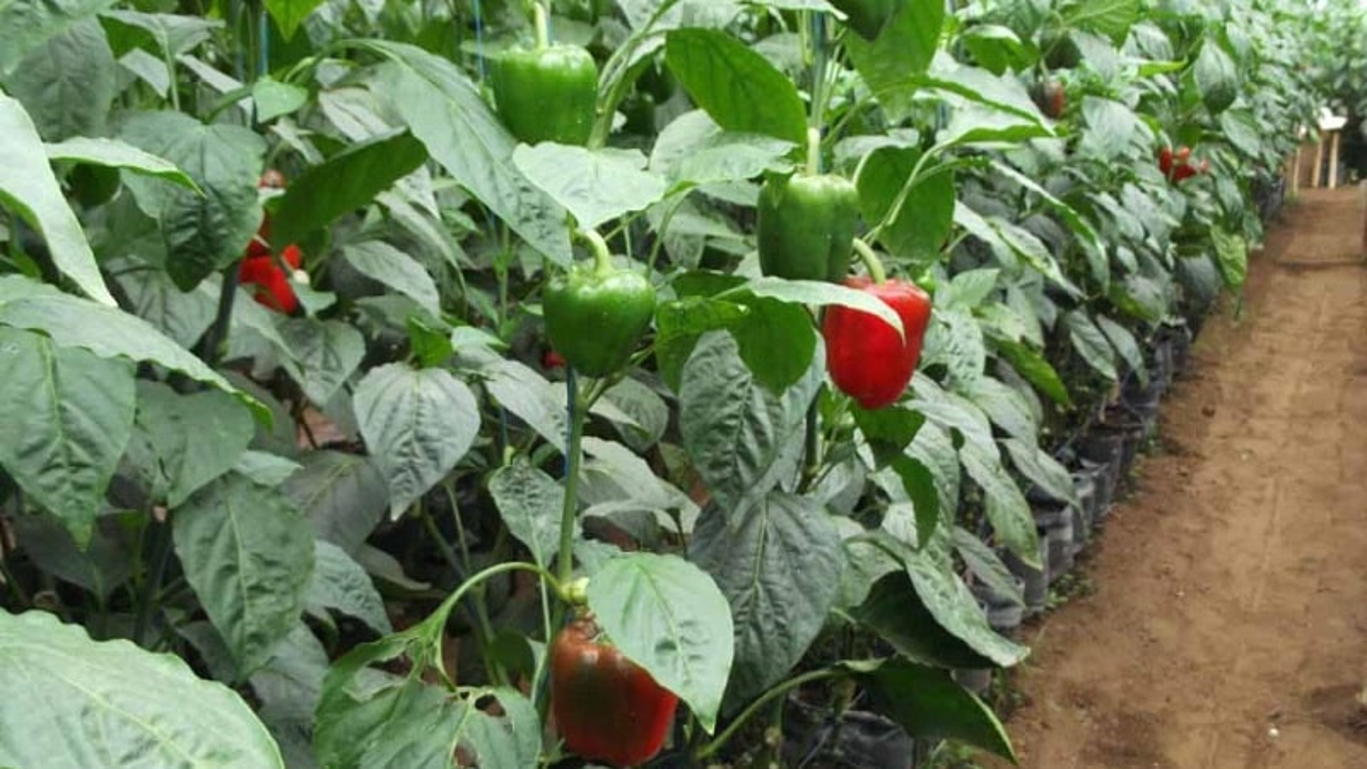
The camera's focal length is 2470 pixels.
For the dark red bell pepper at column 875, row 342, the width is 0.08 meters.
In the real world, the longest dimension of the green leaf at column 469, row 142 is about 0.19 meters.
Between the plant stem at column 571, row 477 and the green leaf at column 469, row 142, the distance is 0.24 meters.
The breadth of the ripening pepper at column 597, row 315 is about 0.07 meters.
